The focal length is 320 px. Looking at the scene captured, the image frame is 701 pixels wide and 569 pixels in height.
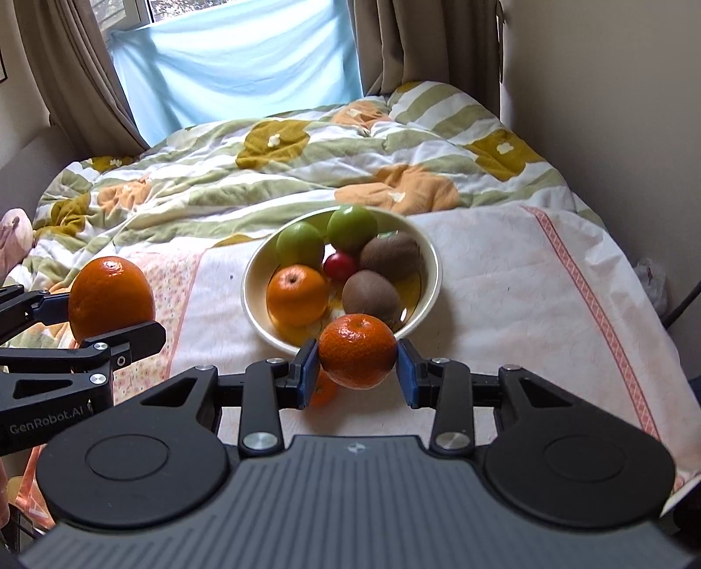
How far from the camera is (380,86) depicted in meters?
1.19

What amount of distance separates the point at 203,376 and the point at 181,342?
0.28 m

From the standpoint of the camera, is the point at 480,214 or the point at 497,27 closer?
the point at 480,214

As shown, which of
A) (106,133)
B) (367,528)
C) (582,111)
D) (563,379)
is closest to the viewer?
(367,528)

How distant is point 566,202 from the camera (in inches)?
23.50

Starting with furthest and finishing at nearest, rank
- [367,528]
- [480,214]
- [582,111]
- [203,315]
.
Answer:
[582,111] > [480,214] > [203,315] > [367,528]

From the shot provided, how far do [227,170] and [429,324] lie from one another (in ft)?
2.83

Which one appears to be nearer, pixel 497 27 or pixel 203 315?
pixel 203 315

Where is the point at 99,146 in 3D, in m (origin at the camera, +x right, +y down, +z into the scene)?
(-1.276, -0.611, 1.176)

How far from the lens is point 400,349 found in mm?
128

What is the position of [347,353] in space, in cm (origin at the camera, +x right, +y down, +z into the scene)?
(-0.3, 3.4, 12.7)

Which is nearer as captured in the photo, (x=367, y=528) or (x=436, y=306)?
(x=367, y=528)

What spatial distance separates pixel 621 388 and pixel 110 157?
1.85m

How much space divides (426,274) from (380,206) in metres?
0.41

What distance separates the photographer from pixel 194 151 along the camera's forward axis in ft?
3.53

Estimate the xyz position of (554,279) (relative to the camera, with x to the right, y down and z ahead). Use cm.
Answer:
(22.3, 1.1, 31.6)

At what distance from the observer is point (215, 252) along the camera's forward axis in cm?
42.0

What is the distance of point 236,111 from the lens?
1.37 meters

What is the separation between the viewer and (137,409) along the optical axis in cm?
5.8

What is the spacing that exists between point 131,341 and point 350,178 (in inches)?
29.11

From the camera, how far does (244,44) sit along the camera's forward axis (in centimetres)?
116.3

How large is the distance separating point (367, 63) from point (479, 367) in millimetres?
1269

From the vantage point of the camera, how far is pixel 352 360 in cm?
12.6
